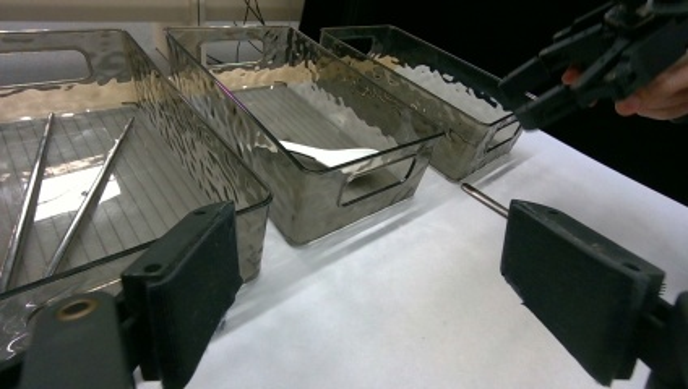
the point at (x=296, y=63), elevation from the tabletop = 4.6 centimeters
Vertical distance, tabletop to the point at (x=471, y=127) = 6.9 centimeters
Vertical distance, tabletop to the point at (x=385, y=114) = 5.9 centimeters
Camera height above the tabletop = 21.3 centimeters
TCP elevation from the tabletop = 13.9 centimeters
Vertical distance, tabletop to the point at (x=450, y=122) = 6.3 centimeters
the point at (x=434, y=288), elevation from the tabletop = 0.0 centimeters
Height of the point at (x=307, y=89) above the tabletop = 2.4 centimeters
